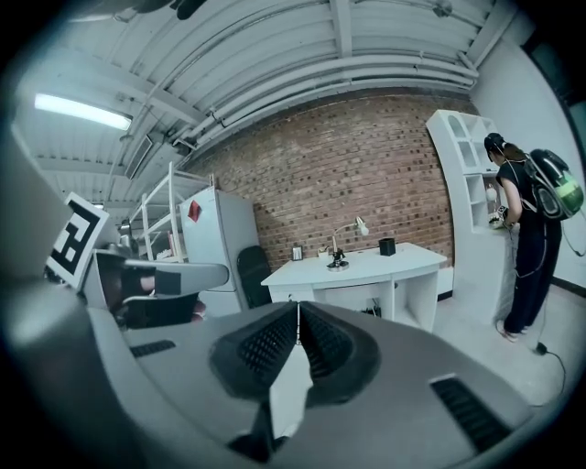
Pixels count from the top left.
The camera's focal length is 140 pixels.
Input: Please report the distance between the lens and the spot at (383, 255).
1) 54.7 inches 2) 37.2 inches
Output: 2
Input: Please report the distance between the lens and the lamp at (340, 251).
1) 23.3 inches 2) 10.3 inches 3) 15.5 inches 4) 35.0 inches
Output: 4
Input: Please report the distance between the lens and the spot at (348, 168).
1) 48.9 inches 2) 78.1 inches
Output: 1
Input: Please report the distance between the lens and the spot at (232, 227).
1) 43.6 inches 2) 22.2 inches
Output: 1
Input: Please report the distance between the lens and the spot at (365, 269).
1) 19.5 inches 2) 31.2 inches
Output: 2
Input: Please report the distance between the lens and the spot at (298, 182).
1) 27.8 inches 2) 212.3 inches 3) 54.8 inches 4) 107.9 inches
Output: 3
